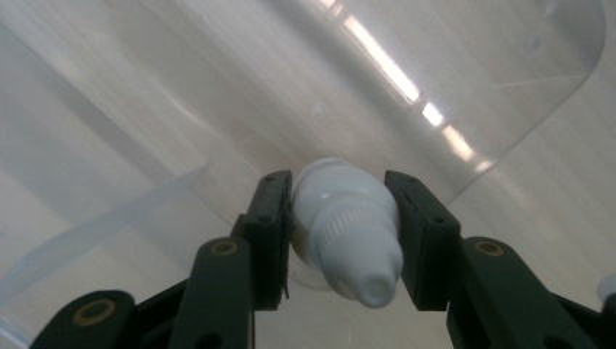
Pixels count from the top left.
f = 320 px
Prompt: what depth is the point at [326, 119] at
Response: about 14.0 centimetres

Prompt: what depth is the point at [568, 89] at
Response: about 13.4 centimetres

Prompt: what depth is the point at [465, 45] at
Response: about 13.1 centimetres

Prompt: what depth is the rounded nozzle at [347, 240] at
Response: about 6.9 centimetres

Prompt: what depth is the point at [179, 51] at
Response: about 13.5 centimetres

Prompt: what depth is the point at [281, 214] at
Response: about 8.1 centimetres

